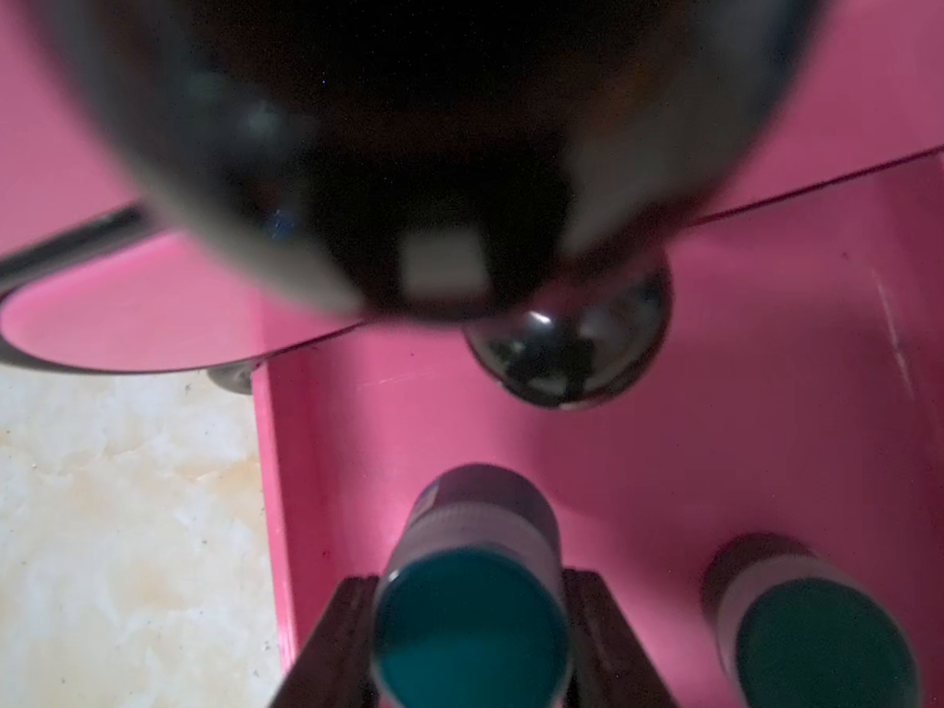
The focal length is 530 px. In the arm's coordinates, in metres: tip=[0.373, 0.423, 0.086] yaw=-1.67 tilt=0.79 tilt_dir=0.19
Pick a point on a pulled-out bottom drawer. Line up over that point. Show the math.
Pulled-out bottom drawer: pixel (850, 438)
Spot straight below the gripper: (465, 616)
Offset right in the picture ≈ 0.085 m
Offset up in the picture ≈ 0.033 m
Picture right, in the arm's axes = (cos(yaw), sin(yaw)) = (cos(-1.67), sin(-1.67)) = (-0.099, -0.995)
Picture up, in the arm's axes = (-sin(yaw), cos(yaw)) = (0.995, -0.099)
Move = offset right × picture right + offset up × picture up = 0.085 × (-0.099, -0.995) + 0.033 × (0.995, -0.099) = (0.024, -0.088) m
Target = tip + move = (0.373, 0.423) + (0.024, -0.088) = (0.397, 0.335) m
Length of the move = √(0.024² + (-0.088)²) = 0.091 m
Lined up to begin with (within 0.02 m)? 0.091 ≥ 0.02, so no
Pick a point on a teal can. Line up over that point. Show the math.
Teal can: pixel (471, 647)
Spot straight below the gripper: (465, 616)
Offset right in the picture ≈ 0.005 m
Offset up in the picture ≈ 0.000 m
Picture right, in the arm's axes = (cos(yaw), sin(yaw)) = (cos(-1.67), sin(-1.67)) = (-0.099, -0.995)
Picture up, in the arm's axes = (-sin(yaw), cos(yaw)) = (0.995, -0.099)
Move = offset right × picture right + offset up × picture up = 0.005 × (-0.099, -0.995) + 0.000 × (0.995, -0.099) = (0.000, -0.005) m
Target = tip + move = (0.373, 0.423) + (0.000, -0.005) = (0.373, 0.418) m
Length of the move = √(0.000² + (-0.005)²) = 0.005 m
Lined up to begin with (within 0.02 m)? 0.005 < 0.02, so yes
